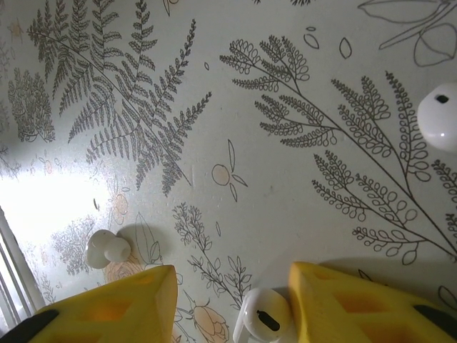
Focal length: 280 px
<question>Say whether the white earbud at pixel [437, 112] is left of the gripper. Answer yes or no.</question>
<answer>No</answer>
